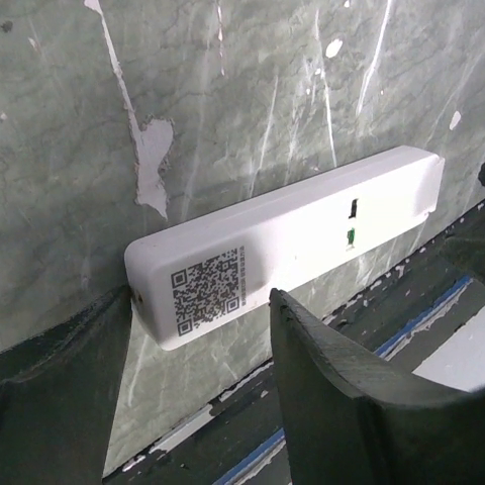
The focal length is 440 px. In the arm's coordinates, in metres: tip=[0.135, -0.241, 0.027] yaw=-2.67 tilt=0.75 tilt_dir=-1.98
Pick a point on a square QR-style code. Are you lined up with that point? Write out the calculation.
Square QR-style code: at (207, 285)
Spot straight below the gripper: (199, 296)
Offset right in the image ≈ 0.001 m
Offset up in the image ≈ 0.006 m
Image right, in the arm's axes = (cos(yaw), sin(yaw)) = (cos(-2.67), sin(-2.67)) = (-0.891, -0.454)
Image up, in the arm's axes = (-sin(yaw), cos(yaw)) = (0.454, -0.891)
Move = offset right × image right + offset up × image up = 0.001 × (-0.891, -0.454) + 0.006 × (0.454, -0.891) = (0.002, -0.006) m
New position = tip + move = (0.135, -0.241) + (0.002, -0.006) = (0.137, -0.247) m
Length of the move = √(0.002² + (-0.006)²) = 0.006 m
Lined up (within 0.02 m)? 0.006 < 0.02, so yes
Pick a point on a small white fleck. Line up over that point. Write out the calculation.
Small white fleck: at (332, 50)
Spot straight below the gripper: (199, 296)
Offset right in the image ≈ 0.070 m
Offset up in the image ≈ 0.076 m
Image right, in the arm's axes = (cos(yaw), sin(yaw)) = (cos(-2.67), sin(-2.67)) = (-0.891, -0.454)
Image up, in the arm's axes = (-sin(yaw), cos(yaw)) = (0.454, -0.891)
Move = offset right × image right + offset up × image up = 0.070 × (-0.891, -0.454) + 0.076 × (0.454, -0.891) = (-0.028, -0.099) m
New position = tip + move = (0.135, -0.241) + (-0.028, -0.099) = (0.107, -0.340) m
Length of the move = √((-0.028)² + (-0.099)²) = 0.103 m
Already lined up (within 0.02 m)? 0.103 ≥ 0.02, so no
